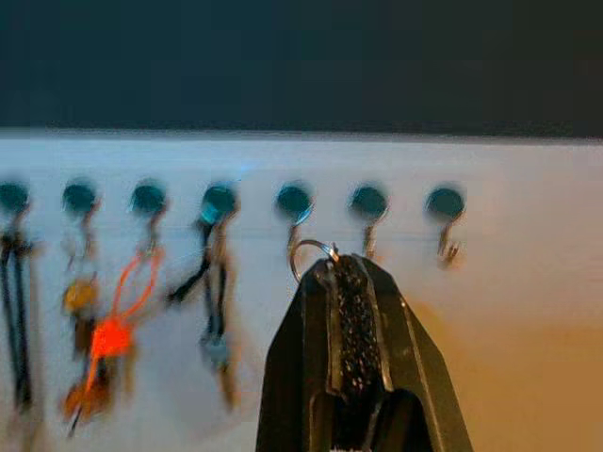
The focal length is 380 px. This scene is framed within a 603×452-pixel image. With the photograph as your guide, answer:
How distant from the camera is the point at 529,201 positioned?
0.652 ft

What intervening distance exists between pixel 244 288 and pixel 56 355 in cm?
12.7

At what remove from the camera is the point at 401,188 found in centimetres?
20.3

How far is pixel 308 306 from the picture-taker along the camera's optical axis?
0.08 meters

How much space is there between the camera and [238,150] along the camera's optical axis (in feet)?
0.69

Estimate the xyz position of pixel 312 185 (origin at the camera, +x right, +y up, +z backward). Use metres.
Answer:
(0.006, 0.019, -0.207)

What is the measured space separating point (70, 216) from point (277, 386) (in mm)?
204

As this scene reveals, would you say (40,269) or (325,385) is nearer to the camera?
(325,385)

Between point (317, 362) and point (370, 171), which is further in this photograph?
point (370, 171)

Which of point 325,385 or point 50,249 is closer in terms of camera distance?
point 325,385

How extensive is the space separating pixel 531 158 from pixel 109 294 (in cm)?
24.4

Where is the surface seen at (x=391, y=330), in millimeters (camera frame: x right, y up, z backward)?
(18, -22, -77)

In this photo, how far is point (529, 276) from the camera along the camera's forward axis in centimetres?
20.2

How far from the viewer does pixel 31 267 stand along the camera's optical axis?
8.89 inches

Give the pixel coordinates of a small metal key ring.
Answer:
(309, 253)

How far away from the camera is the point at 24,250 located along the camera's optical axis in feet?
0.74

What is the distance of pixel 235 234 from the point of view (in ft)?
0.70

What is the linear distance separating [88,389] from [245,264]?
123 millimetres
